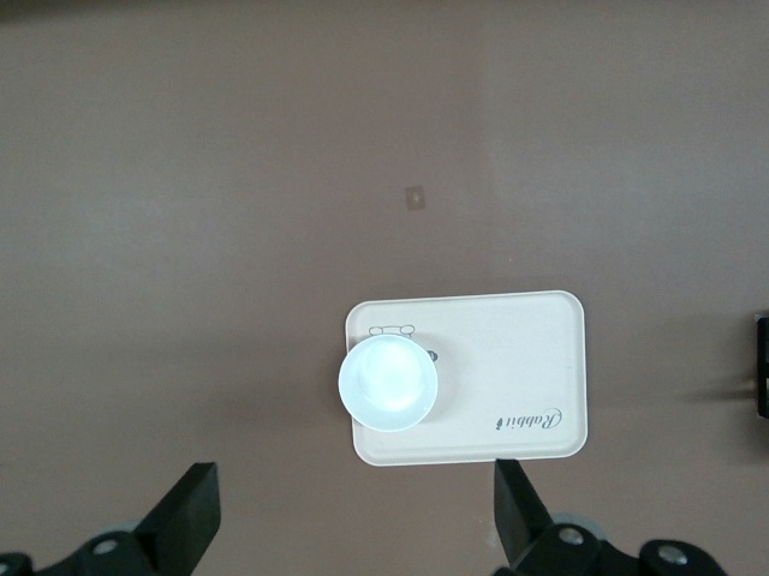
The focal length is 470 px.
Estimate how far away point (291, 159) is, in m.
0.601
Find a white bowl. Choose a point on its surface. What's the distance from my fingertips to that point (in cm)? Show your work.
Where the fingertips would meet: pixel (359, 469), depth ~ 16.4 cm
White bowl: pixel (388, 377), depth ~ 60.0 cm
Forward = object depth - fingertip depth = 60.0 - 16.4 = 43.6 cm
Right of the fingertips ~ 1.1 cm
Down from the fingertips ~ 4.6 cm
Straight-line distance = sqrt(forward**2 + right**2 + down**2) = sqrt(43.6**2 + 1.1**2 + 4.6**2) = 43.9 cm
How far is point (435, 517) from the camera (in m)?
0.626
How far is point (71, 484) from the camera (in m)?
0.641
